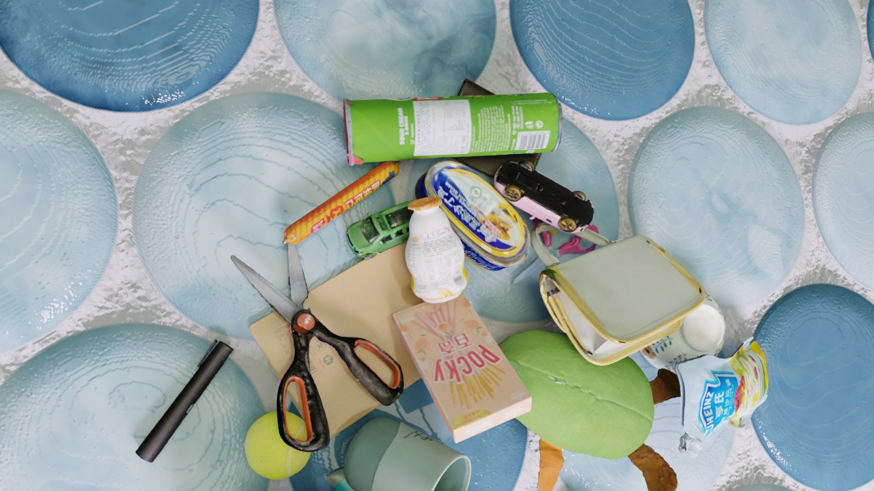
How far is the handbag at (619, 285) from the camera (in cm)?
70.9
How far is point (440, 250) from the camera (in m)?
0.636
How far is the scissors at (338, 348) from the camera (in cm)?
63.4
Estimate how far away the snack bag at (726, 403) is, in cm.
72.6
